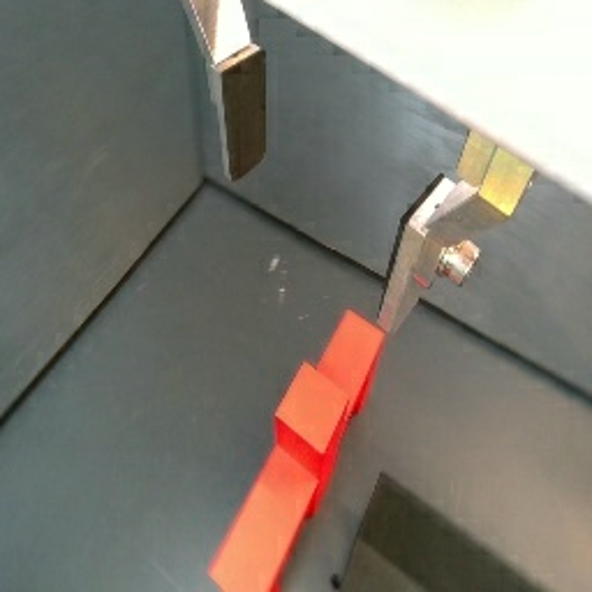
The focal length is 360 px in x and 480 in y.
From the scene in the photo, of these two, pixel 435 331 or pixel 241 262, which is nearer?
pixel 435 331

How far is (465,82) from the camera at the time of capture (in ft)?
0.211

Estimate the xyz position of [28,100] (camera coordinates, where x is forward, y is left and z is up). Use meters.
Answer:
(0.307, 0.223, 0.127)

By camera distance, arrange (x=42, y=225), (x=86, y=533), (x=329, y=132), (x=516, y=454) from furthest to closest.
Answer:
1. (x=329, y=132)
2. (x=42, y=225)
3. (x=516, y=454)
4. (x=86, y=533)

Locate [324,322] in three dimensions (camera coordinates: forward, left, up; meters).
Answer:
(0.342, -0.034, -0.017)

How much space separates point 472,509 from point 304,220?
9.78 inches

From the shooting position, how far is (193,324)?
340 mm

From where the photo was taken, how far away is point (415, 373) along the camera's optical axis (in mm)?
318

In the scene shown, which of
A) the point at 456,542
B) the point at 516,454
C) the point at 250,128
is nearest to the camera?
the point at 250,128

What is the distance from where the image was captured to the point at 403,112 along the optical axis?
0.343m

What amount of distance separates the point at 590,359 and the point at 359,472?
21.0 centimetres

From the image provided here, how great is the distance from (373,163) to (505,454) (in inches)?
8.81

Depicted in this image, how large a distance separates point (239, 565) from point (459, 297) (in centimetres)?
25.7

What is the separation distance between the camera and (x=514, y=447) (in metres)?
0.287

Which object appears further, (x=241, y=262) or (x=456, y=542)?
(x=241, y=262)

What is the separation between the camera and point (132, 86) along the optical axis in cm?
36.9

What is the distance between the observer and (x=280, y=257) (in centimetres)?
37.9

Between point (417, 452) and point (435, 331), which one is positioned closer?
point (417, 452)

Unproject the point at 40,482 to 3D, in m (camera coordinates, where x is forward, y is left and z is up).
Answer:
(0.273, 0.189, -0.105)

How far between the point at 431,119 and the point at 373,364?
191 millimetres

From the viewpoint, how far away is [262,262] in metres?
0.376

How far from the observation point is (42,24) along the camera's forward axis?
1.033ft

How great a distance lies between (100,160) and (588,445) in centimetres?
46.6
